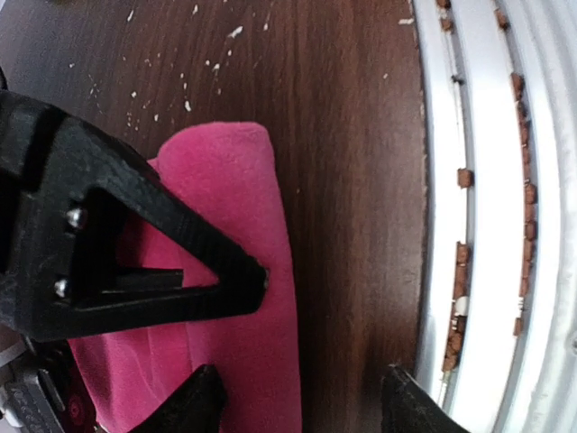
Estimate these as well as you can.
[request] Guess how far the spot at (184, 148) is from the lens. Measure in inches. Just the number.
[reply] 3.6
[request] From the camera's point of view, is the spot at (162, 371) more than 2 inches away? (Y/N)
[reply] Y
[request] Not the pixel distance, the real one: how far is the spot at (108, 191) from the spot at (162, 371) in inches? Just the number.
[reply] 3.1
[request] Determine whether the spot at (108, 191) or the spot at (410, 288) is closer to the camera.
[reply] spot at (108, 191)
